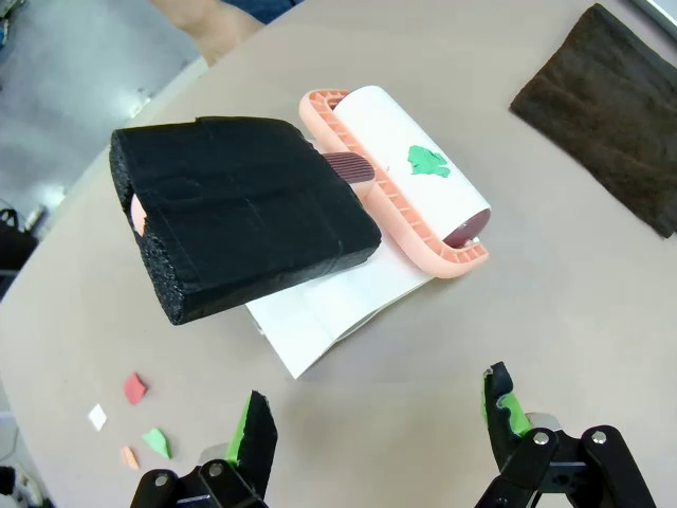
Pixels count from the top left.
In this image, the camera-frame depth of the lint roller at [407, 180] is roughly 19cm.
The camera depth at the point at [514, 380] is 23cm.
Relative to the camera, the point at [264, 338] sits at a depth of 24cm.
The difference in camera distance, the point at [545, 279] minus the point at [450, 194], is 6cm.
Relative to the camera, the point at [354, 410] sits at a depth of 23cm.
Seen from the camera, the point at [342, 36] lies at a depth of 29cm.
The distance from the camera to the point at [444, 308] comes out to 24cm.
